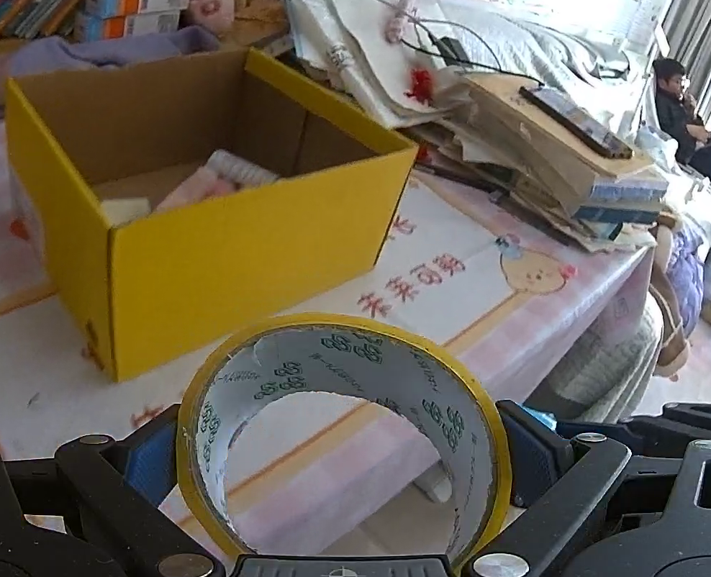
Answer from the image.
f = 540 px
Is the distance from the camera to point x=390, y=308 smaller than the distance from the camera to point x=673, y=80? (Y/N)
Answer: Y
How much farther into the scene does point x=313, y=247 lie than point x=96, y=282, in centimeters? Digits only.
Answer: 10.1
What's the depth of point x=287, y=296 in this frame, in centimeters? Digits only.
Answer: 37.6
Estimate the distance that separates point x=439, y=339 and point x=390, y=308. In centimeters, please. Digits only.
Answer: 4.5
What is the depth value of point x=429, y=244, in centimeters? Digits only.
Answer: 51.1
